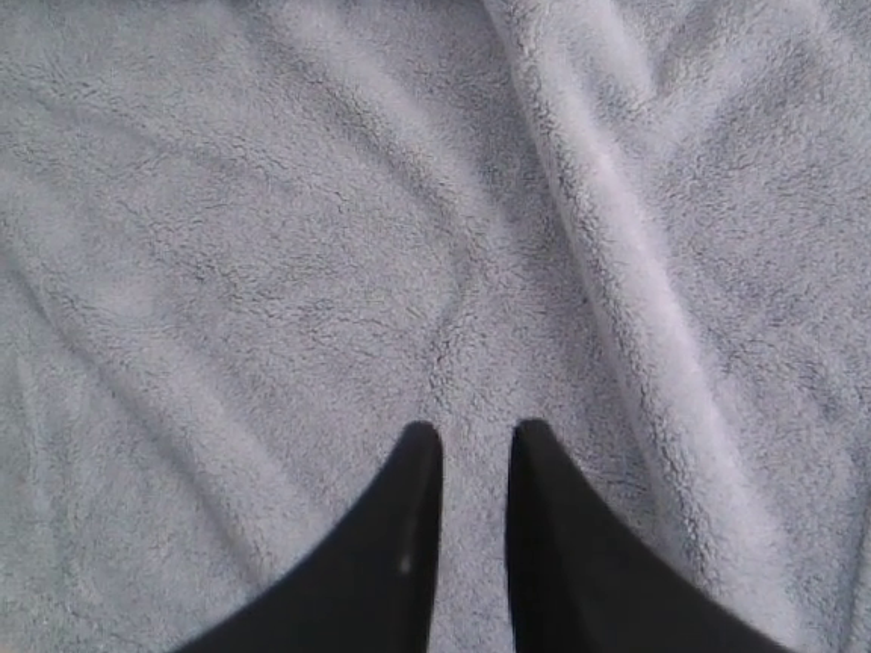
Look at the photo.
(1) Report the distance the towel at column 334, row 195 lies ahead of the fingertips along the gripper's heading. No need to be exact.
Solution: 0.15 m or so.
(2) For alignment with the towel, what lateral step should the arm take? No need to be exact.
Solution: 0.05 m to the left to line up with the towel.
